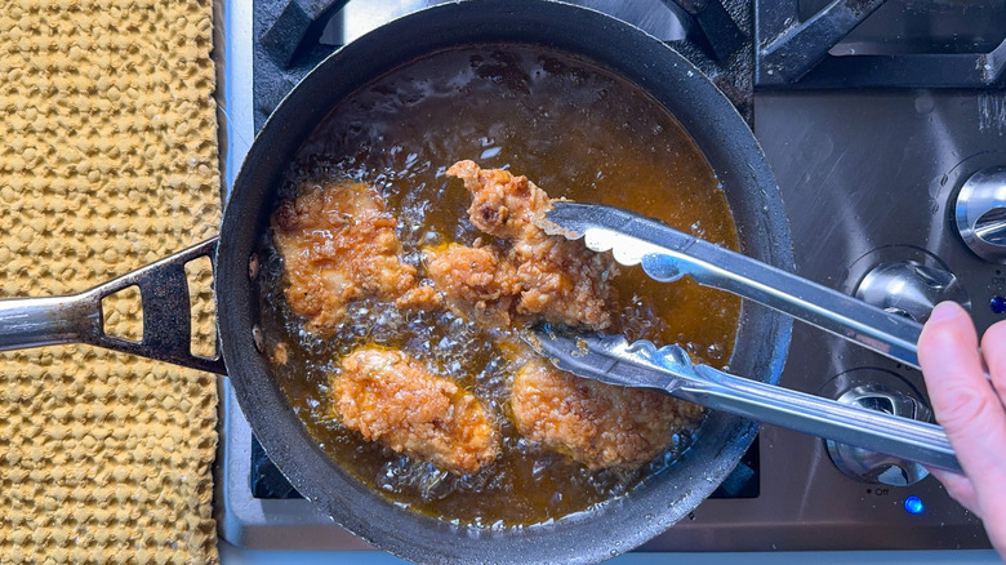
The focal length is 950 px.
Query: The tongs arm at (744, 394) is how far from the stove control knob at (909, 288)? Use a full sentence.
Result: The Euclidean distance from the stove control knob at (909, 288) to the tongs arm at (744, 394) measures 14.2 cm.
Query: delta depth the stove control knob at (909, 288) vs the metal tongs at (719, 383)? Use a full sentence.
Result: Seen from the camera, the stove control knob at (909, 288) lies further off than the metal tongs at (719, 383) by about 6.9 cm.
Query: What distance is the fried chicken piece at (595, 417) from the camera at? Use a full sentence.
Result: From the lens, the fried chicken piece at (595, 417) is about 50.9 cm away.
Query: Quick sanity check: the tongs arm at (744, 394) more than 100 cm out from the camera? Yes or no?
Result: no
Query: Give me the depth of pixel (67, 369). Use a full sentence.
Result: Relative to the camera, pixel (67, 369) sits at a depth of 57.0 cm.
